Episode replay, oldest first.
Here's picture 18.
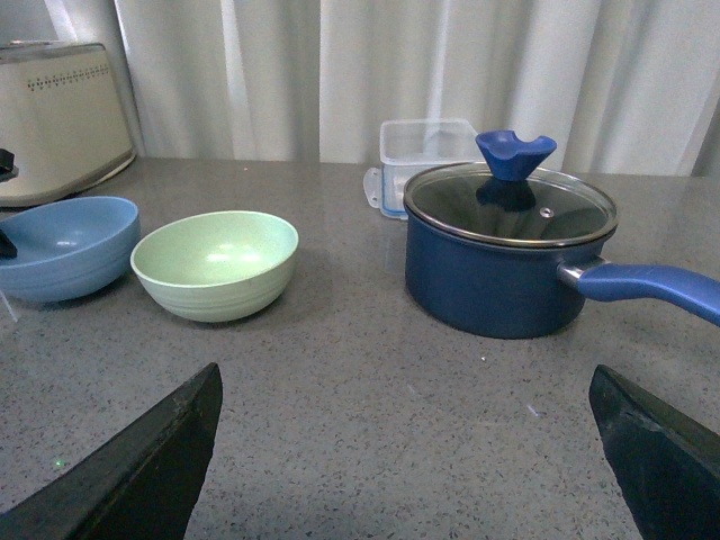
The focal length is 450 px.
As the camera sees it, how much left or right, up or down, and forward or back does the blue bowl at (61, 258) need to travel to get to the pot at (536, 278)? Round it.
35cm to the right / 2cm down / 3cm back
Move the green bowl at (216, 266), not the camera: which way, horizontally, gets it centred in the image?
right
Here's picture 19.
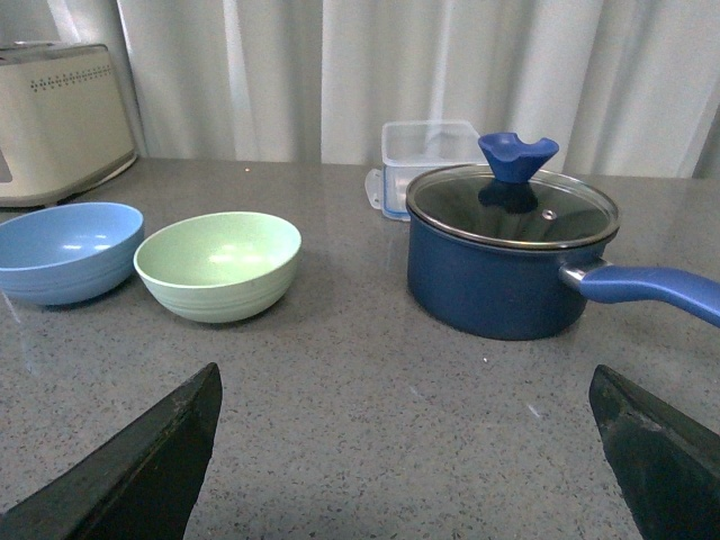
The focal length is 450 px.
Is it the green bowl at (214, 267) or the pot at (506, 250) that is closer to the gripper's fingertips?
the pot
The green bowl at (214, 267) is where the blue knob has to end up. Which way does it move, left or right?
left
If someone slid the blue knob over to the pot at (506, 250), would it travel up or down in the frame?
down
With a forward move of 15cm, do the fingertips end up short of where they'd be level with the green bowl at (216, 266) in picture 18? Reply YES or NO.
YES
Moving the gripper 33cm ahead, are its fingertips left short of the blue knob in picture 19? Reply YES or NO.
NO
